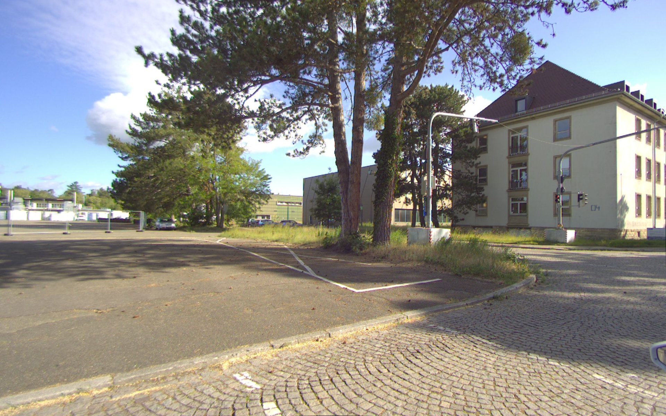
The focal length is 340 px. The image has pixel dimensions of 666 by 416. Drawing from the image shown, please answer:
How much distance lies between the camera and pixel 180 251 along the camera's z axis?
1112 cm

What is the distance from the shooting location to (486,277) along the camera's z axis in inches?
320

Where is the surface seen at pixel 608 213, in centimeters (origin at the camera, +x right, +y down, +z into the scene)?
(2352, 25, 2941)

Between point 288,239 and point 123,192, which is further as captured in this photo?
point 123,192

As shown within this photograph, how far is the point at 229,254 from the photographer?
36.2 feet

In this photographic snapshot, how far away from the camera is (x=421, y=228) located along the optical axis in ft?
50.8

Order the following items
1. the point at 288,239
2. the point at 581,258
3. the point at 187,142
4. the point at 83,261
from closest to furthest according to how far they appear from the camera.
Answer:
the point at 83,261 < the point at 581,258 < the point at 288,239 < the point at 187,142

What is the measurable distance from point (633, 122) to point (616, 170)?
694cm

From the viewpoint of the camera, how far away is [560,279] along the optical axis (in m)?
8.60

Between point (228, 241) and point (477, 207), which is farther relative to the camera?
point (477, 207)

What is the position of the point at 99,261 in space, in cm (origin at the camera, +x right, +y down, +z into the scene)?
(-623, 128, 900)

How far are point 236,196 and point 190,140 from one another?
8.00 meters

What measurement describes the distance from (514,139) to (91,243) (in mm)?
39959

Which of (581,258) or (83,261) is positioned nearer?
(83,261)

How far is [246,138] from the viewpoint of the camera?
1750 inches

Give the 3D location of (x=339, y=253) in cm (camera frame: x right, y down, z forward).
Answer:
(12, 144, 1178)

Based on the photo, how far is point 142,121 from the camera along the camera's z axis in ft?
146

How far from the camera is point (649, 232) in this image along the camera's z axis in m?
27.2

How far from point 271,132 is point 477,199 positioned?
24.1 meters

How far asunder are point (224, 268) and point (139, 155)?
4486 cm

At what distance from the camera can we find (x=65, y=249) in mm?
10745

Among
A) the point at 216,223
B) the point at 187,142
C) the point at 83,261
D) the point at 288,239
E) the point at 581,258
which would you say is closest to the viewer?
the point at 83,261

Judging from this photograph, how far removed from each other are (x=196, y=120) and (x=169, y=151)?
120 ft
